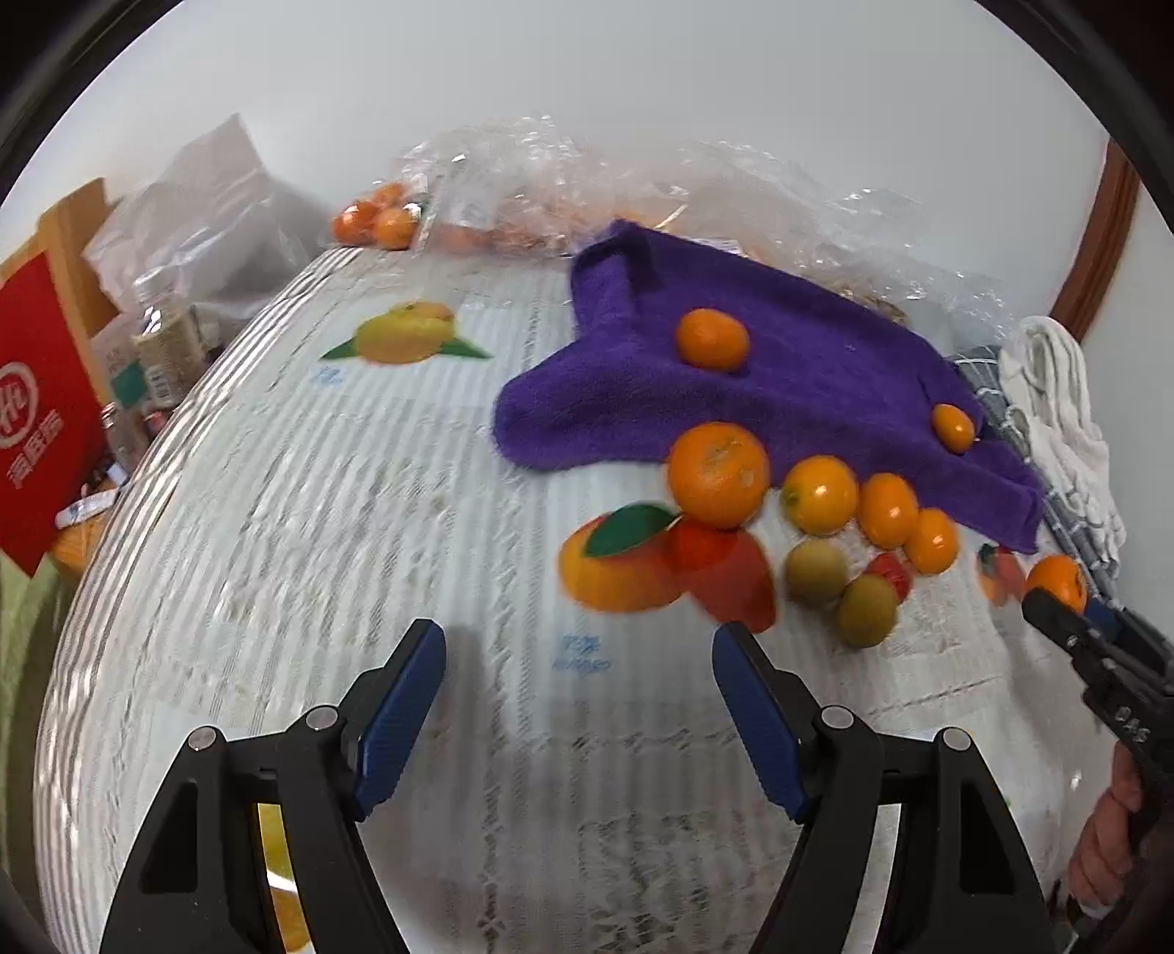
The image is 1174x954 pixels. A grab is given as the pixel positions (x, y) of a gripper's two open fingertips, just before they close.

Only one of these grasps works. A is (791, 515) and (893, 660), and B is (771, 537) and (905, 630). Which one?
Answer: B

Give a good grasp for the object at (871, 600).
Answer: [[757, 577], [916, 616]]

